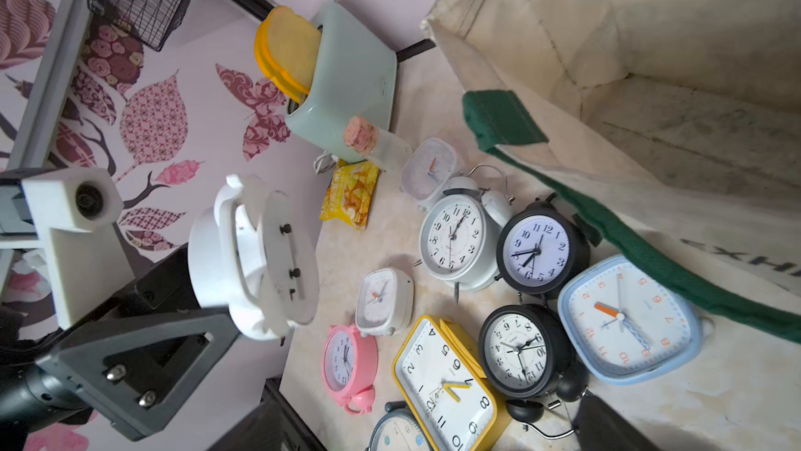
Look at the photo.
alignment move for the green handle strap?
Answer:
right by 1.4 in / up by 2.7 in
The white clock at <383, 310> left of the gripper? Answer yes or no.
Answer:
yes
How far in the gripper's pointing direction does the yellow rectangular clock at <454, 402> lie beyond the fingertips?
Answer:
7.0 in
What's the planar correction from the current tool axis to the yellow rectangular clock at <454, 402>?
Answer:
right by 1.1 in / down by 8.9 in
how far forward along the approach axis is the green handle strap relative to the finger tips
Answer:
4.2 in
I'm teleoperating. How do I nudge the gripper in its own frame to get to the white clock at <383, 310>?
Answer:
left by 2.8 in / down by 8.1 in / forward by 12.2 in
